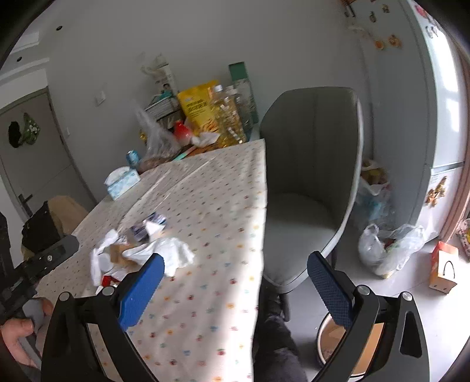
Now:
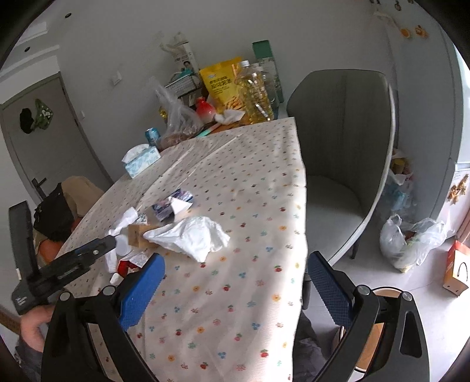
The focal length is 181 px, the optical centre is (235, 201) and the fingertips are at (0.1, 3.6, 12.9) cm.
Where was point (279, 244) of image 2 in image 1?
[235, 260]
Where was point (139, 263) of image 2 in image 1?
[119, 277]
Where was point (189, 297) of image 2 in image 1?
[161, 305]
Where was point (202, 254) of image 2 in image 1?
[171, 269]
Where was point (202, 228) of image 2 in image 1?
[170, 247]
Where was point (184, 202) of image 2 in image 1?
[157, 225]
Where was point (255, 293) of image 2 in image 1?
[214, 302]
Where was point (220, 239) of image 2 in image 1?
[185, 257]
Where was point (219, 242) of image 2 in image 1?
[185, 259]
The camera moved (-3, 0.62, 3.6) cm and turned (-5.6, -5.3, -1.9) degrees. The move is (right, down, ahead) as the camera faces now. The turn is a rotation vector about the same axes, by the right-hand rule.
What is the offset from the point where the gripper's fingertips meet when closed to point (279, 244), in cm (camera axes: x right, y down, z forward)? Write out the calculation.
Match in image 1: (235, 260)
Lens distortion: small
Without the rotation = (235, 260) rotated by (5.6, 5.3, 1.9) degrees = (250, 241)
Parallax in x = 250 - 279 = -29 px
Pixels from centre = 250 - 235 = 15 px
Depth = (focal length * move right - pixels from centre * move ahead) / parallax = (181 * (-3) - 15 * 3.6) / (-29) = (-543 - 54) / (-29) = -597 / (-29) = 20.6 cm
Right of the camera ≈ 5.2 cm
Down from the camera ≈ 5.1 cm
Offset = (right, down, depth) - fingertips = (5.2, 5.1, 20.6) - (0.1, 3.6, 12.9) = (5.1, 1.5, 7.7) cm
Between the fingers? no
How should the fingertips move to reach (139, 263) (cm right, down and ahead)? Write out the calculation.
Match in image 1: (119, 277)
Lens distortion: too large to triangulate
Depth by eye ≈ 20.6 cm
Right of the camera ≈ -12.8 cm
Down from the camera ≈ 8.3 cm
Offset = (right, down, depth) - fingertips = (-12.8, 8.3, 20.6) - (0.1, 3.6, 12.9) = (-12.9, 4.7, 7.7) cm
Between the fingers? no
